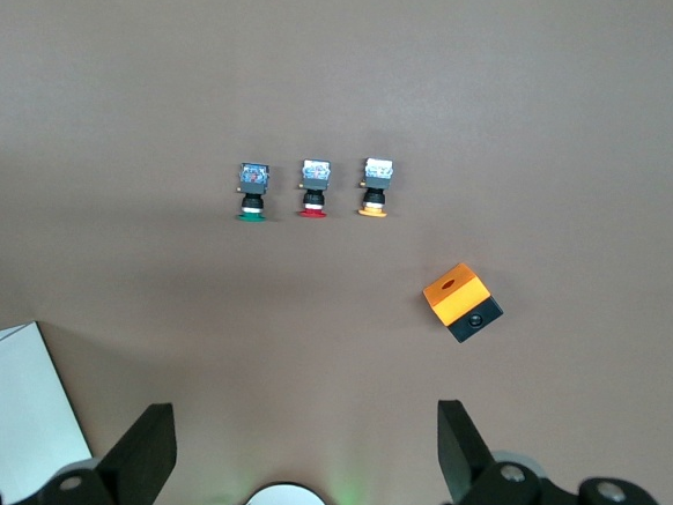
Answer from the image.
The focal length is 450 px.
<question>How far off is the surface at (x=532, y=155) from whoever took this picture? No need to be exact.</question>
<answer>613 millimeters</answer>
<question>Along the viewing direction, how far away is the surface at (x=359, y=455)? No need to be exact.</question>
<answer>727 millimeters</answer>
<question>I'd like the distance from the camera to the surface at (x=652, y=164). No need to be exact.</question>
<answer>613 millimeters</answer>
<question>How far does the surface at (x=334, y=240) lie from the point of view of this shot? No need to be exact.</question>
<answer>645 millimeters</answer>
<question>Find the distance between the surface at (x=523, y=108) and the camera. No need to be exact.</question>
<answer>598 millimeters</answer>
